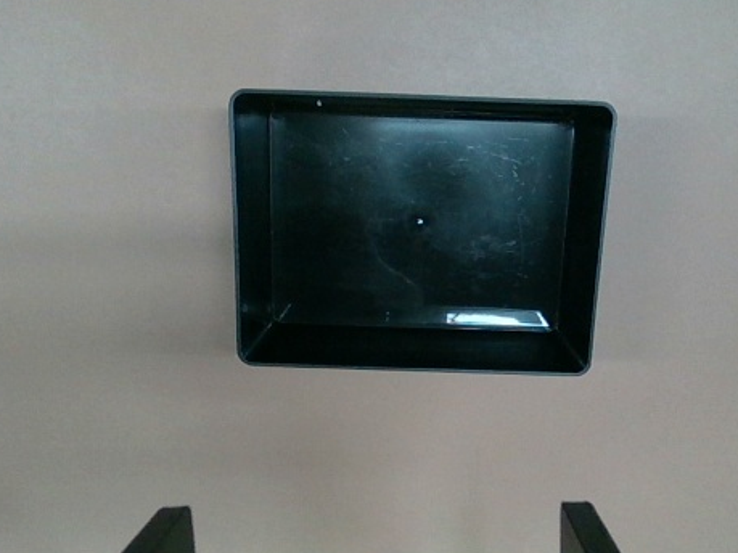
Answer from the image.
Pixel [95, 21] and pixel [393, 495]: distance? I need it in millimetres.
578 mm
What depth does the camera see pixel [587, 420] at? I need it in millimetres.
662 mm
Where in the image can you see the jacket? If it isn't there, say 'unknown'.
unknown
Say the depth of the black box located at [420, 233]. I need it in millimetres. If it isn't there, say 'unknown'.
636 mm
